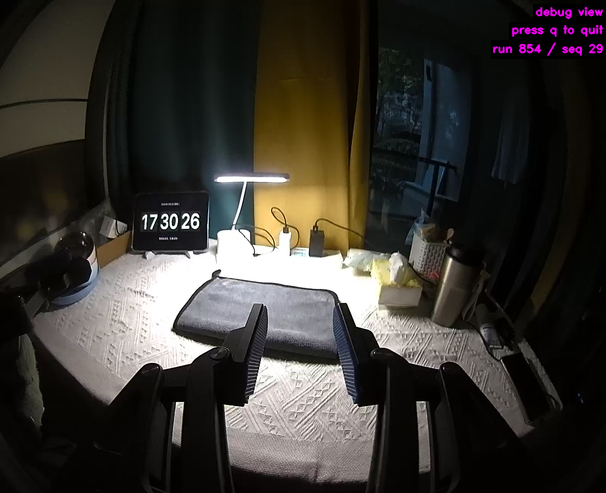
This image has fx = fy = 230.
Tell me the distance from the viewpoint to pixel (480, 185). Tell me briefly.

Pixel (480, 185) sits about 152.1 centimetres away.

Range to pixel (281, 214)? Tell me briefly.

I'd estimate 66.9 centimetres.

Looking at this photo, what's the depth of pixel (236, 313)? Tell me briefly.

That's 42.6 centimetres.

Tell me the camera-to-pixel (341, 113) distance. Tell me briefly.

Pixel (341, 113) sits about 49.3 centimetres away.

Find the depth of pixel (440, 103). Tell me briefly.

It's about 133.9 centimetres away.

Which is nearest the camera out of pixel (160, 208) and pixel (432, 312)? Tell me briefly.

Pixel (432, 312), I think.

